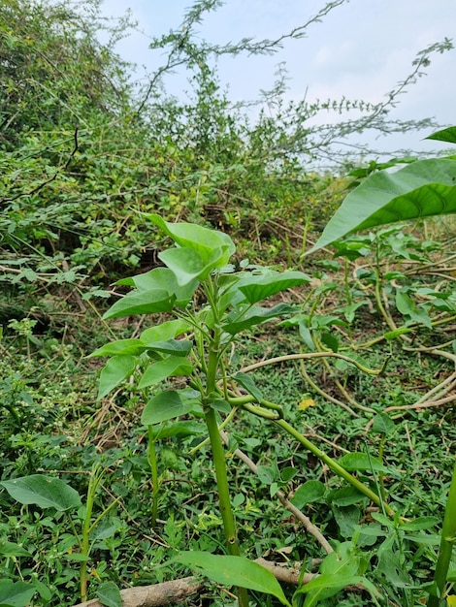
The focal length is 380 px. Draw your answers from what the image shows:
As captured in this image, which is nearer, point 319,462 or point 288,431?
point 288,431

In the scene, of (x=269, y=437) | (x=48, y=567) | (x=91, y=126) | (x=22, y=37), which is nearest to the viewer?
(x=48, y=567)

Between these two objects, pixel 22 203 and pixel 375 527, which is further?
pixel 22 203

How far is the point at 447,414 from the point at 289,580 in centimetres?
61

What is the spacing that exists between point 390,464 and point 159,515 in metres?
0.49

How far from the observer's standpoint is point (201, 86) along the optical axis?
90.0 inches

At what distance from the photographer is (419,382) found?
1087 mm

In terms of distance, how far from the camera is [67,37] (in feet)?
8.43

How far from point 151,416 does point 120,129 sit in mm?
2154

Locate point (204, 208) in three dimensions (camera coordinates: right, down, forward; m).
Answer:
(-0.13, -0.51, 2.05)

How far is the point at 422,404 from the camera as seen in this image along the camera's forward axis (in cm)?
90

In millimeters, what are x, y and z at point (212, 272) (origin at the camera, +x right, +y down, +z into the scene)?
(-20, -41, 507)

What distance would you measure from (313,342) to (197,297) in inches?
22.3

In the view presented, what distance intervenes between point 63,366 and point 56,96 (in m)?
1.58

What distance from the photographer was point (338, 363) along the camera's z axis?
1.01 m

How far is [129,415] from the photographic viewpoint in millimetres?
967

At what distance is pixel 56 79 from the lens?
2.30 m

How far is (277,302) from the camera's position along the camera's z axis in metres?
1.64

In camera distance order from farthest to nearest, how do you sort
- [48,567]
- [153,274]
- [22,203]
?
[22,203] → [48,567] → [153,274]

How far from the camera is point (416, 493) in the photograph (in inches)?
28.3

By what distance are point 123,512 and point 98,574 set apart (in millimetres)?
135

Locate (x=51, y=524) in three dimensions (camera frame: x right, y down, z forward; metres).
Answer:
(-0.29, 0.36, 0.62)

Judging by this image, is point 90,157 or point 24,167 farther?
point 90,157
